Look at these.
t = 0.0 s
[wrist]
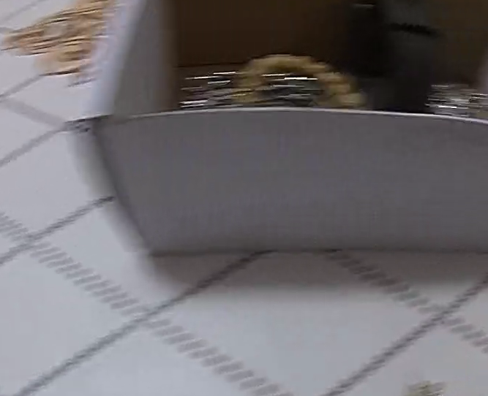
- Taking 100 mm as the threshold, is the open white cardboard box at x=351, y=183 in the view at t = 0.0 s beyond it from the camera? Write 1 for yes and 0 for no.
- 1
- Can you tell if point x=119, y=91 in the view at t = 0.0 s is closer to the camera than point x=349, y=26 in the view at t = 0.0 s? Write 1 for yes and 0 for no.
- 1
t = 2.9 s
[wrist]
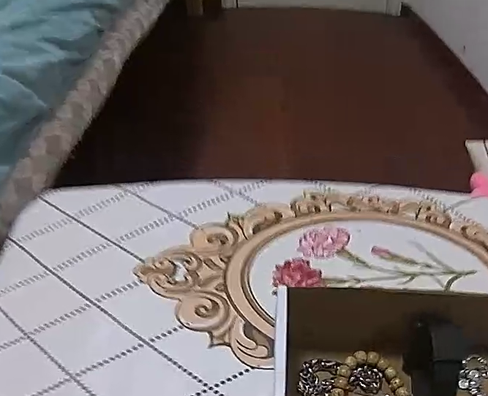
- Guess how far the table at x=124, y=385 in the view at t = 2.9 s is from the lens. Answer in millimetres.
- 294 mm
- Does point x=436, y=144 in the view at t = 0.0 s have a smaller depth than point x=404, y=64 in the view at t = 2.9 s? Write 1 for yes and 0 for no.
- 1
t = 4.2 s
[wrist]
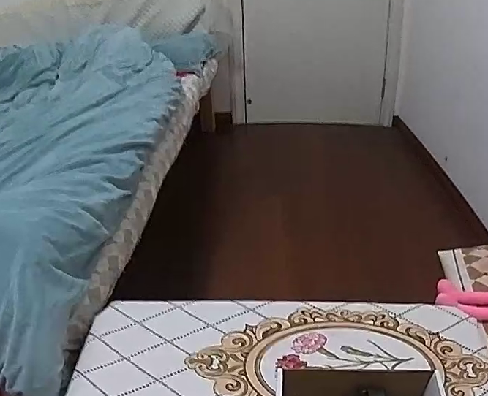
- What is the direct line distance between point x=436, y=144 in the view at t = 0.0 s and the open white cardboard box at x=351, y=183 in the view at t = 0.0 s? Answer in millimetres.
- 29 mm
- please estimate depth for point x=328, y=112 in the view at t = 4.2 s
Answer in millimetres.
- 2604 mm
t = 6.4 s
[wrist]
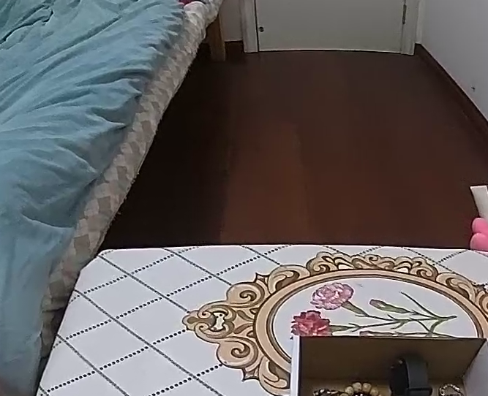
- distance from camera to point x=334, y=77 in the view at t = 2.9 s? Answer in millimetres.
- 1627 mm
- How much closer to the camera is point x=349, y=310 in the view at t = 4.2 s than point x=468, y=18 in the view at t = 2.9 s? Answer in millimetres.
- 913 mm
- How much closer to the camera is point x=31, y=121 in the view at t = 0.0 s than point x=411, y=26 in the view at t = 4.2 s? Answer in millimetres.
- 1993 mm
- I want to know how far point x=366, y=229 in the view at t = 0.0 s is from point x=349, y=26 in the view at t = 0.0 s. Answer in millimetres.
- 114 mm
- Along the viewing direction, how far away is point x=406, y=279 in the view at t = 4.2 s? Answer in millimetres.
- 1383 mm
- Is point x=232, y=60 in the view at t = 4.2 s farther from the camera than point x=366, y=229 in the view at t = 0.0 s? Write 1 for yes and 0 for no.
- 1
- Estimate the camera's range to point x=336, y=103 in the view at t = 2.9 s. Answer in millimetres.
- 1469 mm
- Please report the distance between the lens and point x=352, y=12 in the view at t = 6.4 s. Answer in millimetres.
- 2264 mm
